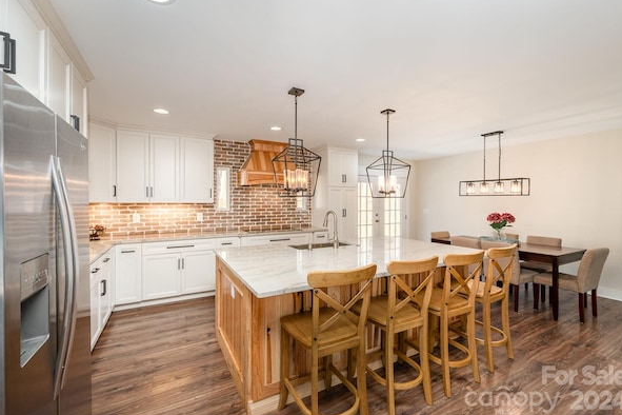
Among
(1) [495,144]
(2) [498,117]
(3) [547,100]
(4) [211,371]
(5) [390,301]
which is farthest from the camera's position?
(1) [495,144]

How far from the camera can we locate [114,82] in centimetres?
250

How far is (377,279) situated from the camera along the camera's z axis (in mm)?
2477

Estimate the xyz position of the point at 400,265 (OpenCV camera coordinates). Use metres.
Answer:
(0.58, 0.37, 1.83)

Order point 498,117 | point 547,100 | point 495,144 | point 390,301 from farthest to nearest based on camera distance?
point 495,144, point 498,117, point 547,100, point 390,301

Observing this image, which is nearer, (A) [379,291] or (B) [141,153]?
(A) [379,291]

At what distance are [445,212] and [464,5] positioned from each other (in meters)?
5.57

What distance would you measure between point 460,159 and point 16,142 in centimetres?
671

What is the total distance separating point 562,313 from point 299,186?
3.75 m

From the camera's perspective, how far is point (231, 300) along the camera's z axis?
8.02 ft

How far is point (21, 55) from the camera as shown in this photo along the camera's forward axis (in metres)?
1.33

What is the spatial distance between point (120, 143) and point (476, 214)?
6401mm

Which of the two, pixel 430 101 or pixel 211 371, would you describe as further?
pixel 430 101

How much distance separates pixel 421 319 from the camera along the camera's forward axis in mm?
2013

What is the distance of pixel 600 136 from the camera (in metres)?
4.16

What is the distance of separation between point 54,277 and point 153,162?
3353 millimetres

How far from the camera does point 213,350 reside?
2.74 metres

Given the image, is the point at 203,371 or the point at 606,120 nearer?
the point at 203,371

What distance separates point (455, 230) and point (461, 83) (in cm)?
450

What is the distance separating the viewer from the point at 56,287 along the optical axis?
44.7 inches

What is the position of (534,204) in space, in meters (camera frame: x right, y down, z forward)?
(3.90, -0.05, 4.93)

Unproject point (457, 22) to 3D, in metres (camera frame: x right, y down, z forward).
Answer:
(0.86, -1.08, 1.64)

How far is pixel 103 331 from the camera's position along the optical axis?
123 inches
